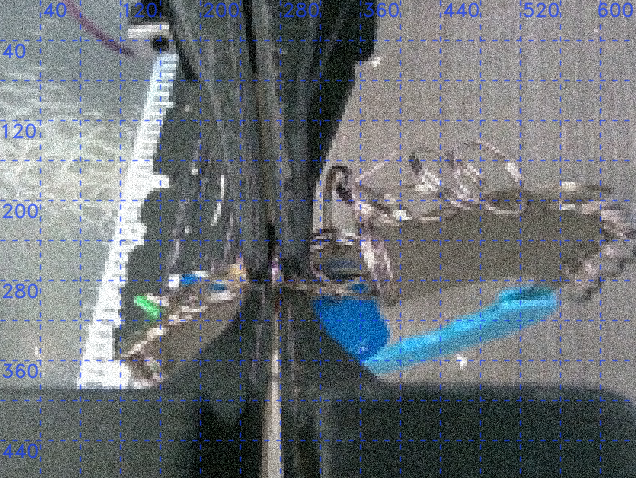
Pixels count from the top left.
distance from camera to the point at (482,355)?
419 mm
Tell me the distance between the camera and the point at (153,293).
485 mm
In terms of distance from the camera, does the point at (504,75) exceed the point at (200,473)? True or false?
true
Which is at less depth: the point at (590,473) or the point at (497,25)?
the point at (590,473)
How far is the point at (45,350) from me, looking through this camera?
489 mm
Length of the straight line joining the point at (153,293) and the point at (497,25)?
395 mm
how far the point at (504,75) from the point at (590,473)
501 mm
